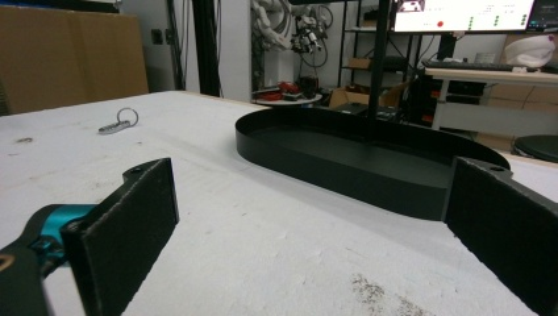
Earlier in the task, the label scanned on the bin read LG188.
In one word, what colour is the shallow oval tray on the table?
Black
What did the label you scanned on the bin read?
The label on the bin read LG188.
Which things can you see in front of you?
I can see a black oval tray, a small metal ring with something attached, a cardboard box, a lit screen and some robotic equipment in the background.
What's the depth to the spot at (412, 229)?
It's roughly 21.4 centimetres from the lens.
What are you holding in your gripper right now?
I'm not holding anything; my gripper jaws are open and empty.
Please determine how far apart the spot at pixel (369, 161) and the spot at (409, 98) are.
Close to 266.9 centimetres.
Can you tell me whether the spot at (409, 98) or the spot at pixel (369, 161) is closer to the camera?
That would be the spot at pixel (369, 161).
